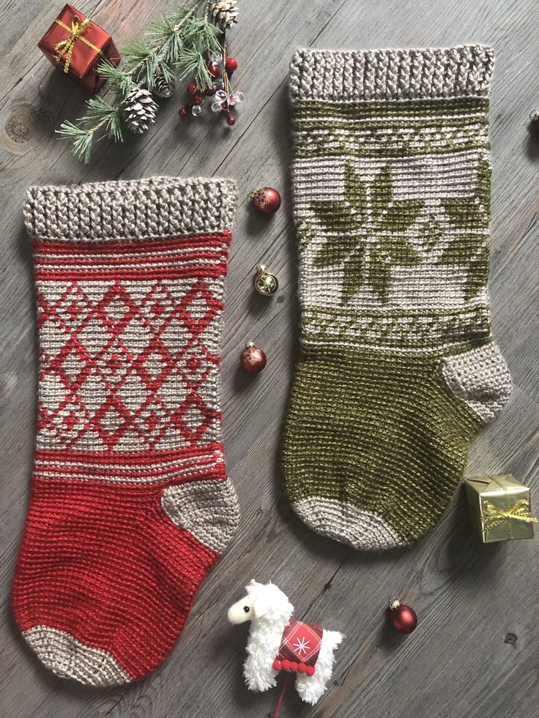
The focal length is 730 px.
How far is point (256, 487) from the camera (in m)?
0.685
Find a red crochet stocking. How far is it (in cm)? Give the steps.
Pixel: (126, 423)
Edge pixels: (108, 683), (140, 181)
Size in pixels = √((140 − 108)² + (683 − 181)²) = 503 px
True size ≈ 45.4 cm
Distance = focal length × true size ÷ size in pixels = 730 × 45.4 ÷ 503 = 65.9 cm
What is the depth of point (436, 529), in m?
0.683
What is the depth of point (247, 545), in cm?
68.3
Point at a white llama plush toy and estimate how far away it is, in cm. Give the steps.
Pixel: (283, 642)
Edge pixels: (244, 597), (324, 691)
Size in pixels = √((324 − 244)² + (691 − 597)²) = 123 px
True size ≈ 10.8 cm
Distance = focal length × true size ÷ size in pixels = 730 × 10.8 ÷ 123 = 64.1 cm
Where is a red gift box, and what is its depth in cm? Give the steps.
Pixel: (78, 47)
Edge pixels: (55, 20), (104, 81)
Size in pixels = √((104 − 55)² + (81 − 20)²) = 78 px
True size ≈ 6.9 cm
Distance = focal length × true size ÷ size in pixels = 730 × 6.9 ÷ 78 = 64.6 cm
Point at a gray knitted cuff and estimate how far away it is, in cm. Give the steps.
Pixel: (131, 209)
Edge pixels: (24, 215), (235, 203)
Size in pixels = √((235 − 24)² + (215 − 203)²) = 211 px
True size ≈ 18.7 cm
Distance = focal length × true size ÷ size in pixels = 730 × 18.7 ÷ 211 = 64.7 cm
